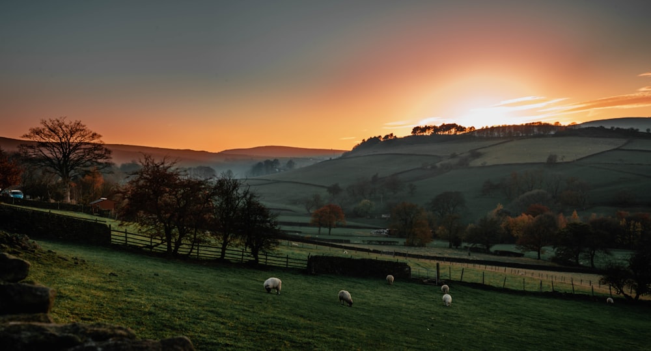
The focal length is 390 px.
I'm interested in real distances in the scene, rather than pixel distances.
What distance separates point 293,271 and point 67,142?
39.0 metres

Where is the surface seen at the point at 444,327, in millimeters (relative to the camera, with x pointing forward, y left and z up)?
(22062, -6687, -8556)

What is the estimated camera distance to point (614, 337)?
24.9 metres

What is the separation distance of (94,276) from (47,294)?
48.1 feet

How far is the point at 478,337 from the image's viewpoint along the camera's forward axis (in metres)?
20.8

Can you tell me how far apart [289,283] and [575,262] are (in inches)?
2634

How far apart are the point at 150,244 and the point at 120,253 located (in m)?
5.49

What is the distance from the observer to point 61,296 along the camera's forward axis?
14.0 meters

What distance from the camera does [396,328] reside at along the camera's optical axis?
20.0 metres

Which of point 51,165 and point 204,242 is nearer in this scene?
point 204,242

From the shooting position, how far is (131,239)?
37.9m

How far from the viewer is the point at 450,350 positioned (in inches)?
686

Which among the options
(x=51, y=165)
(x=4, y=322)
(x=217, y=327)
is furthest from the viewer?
(x=51, y=165)

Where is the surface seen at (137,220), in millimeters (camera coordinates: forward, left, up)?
(34344, 16456, -3964)

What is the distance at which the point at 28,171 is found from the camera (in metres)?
77.9

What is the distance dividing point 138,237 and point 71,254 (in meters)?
17.9

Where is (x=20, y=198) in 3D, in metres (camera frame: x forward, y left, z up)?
(49.12, 38.22, -2.90)

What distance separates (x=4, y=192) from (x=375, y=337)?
2161 inches

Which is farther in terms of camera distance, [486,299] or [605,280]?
[605,280]

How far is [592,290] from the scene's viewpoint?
42188 mm

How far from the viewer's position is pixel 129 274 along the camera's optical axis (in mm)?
21641

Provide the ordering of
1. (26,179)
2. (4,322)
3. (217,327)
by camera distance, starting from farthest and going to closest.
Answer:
1. (26,179)
2. (217,327)
3. (4,322)

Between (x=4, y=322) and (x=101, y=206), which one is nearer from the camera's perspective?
(x=4, y=322)
